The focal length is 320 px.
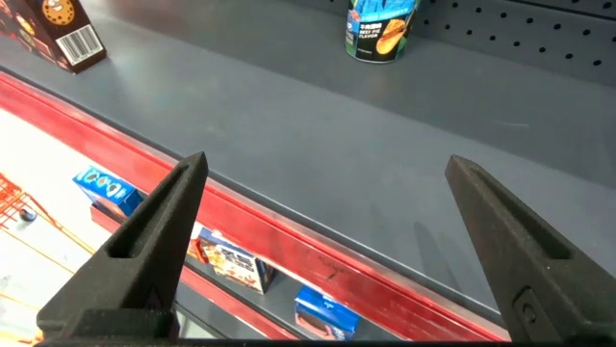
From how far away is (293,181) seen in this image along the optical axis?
241 mm

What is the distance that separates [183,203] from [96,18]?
431mm

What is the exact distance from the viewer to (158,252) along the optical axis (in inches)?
3.15

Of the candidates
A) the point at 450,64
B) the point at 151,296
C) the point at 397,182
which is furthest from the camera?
the point at 450,64

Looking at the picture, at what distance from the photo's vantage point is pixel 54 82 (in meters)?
0.320

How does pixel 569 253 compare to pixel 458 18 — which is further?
pixel 458 18

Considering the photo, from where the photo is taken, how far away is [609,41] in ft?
1.060

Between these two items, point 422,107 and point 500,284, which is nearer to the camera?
point 500,284

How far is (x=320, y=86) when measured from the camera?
0.311 metres

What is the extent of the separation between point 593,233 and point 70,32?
0.485m

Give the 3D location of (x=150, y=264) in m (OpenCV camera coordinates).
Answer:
(-0.038, 0.022, 0.076)

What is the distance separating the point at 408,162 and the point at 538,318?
187mm

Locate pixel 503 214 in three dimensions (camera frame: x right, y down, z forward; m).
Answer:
(0.057, 0.012, 0.090)

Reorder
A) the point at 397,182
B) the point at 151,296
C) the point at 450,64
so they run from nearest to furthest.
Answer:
the point at 151,296 → the point at 397,182 → the point at 450,64

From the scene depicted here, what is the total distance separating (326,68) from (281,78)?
5.0 centimetres

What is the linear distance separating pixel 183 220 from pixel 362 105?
232 millimetres

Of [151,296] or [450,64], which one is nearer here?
[151,296]

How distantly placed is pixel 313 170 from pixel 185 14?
300 mm

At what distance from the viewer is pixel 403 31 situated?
33.4cm

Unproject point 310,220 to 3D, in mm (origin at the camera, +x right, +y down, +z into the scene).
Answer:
(2, 32, 222)

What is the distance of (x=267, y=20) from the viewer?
0.398 m

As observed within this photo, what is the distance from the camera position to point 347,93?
0.305m

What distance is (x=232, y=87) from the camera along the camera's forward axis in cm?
30.9
